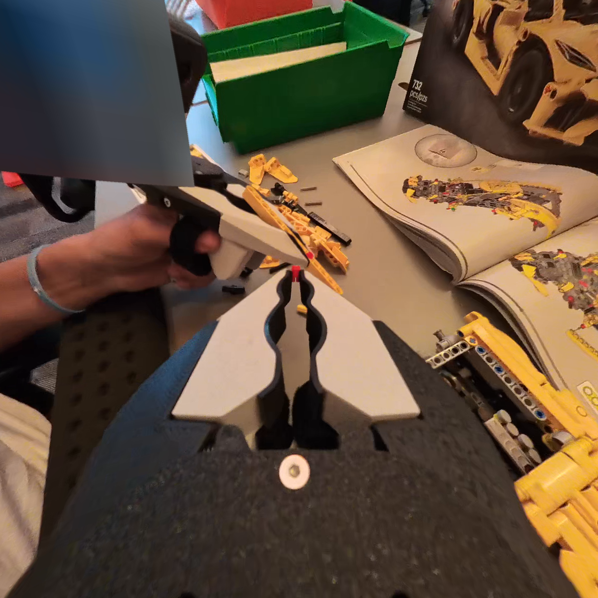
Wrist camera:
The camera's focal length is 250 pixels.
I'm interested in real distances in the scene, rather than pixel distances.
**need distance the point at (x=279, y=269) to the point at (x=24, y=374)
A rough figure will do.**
13 in.

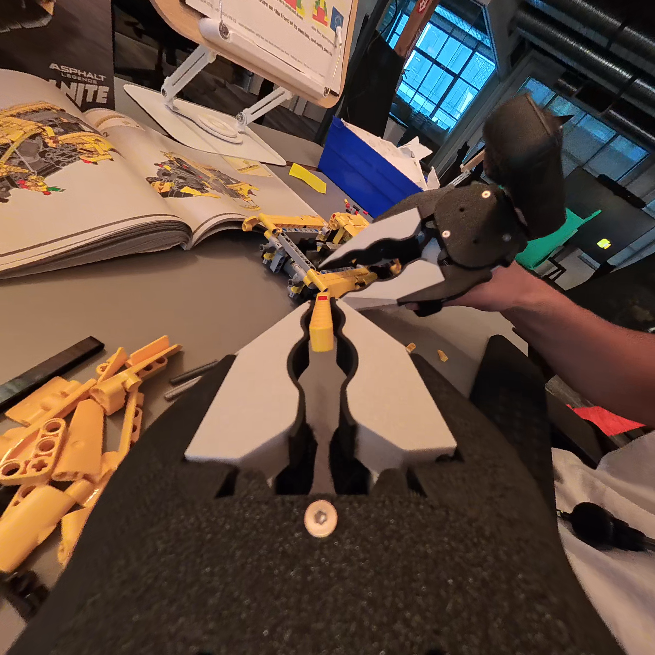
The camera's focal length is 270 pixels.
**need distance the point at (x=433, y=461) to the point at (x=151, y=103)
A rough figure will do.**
23 in.

